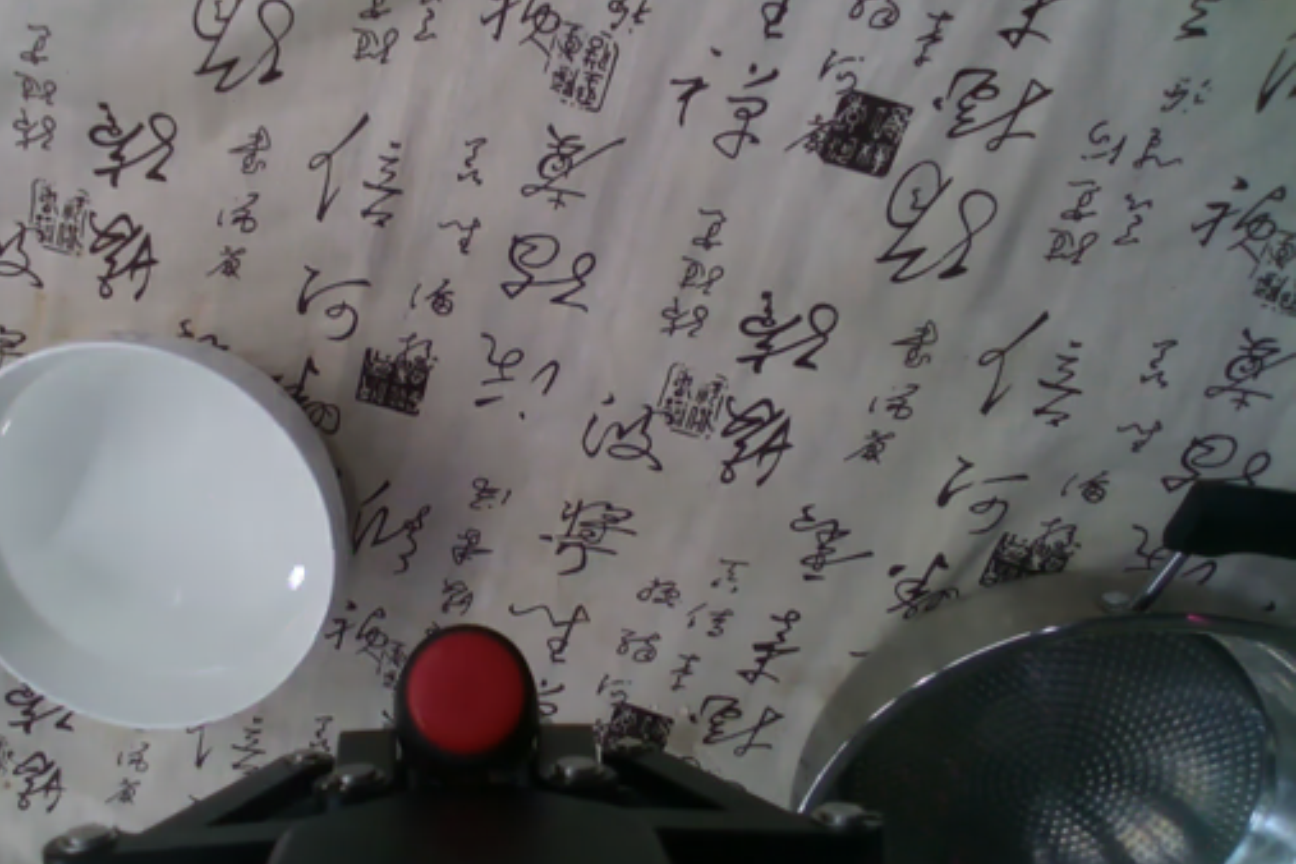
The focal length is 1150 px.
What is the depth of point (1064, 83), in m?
0.465
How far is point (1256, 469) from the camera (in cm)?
50.3
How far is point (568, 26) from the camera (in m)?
0.484
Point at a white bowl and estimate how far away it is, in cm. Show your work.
Pixel: (134, 497)
Endpoints: (136, 343), (136, 727)
Span in the image = 727 - 343 = 384 px
True span ≈ 18.2 cm
Distance from the camera = focal length * true span / span in the image = 1150 * 18.2 / 384 = 54.5 cm
